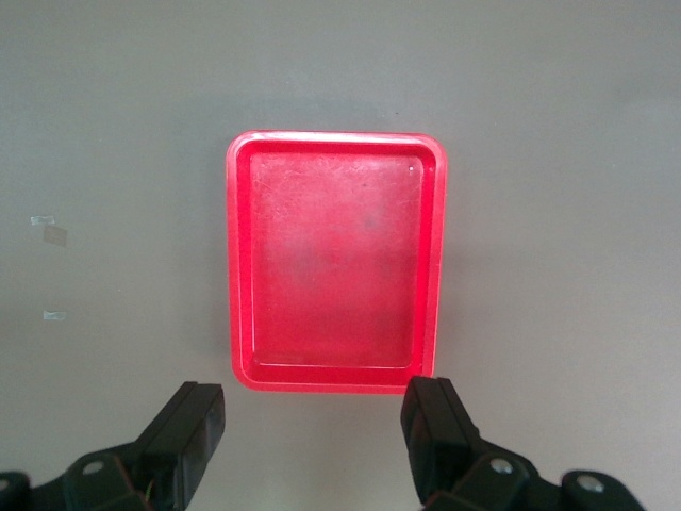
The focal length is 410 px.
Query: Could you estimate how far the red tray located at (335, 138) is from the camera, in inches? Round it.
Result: 19in.
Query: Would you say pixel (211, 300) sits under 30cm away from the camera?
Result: No.
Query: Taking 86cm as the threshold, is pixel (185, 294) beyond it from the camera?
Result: No.
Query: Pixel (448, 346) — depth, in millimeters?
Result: 560mm.
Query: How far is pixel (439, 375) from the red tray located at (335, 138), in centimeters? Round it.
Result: 34cm.
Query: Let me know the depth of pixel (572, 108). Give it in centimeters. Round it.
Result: 50cm.
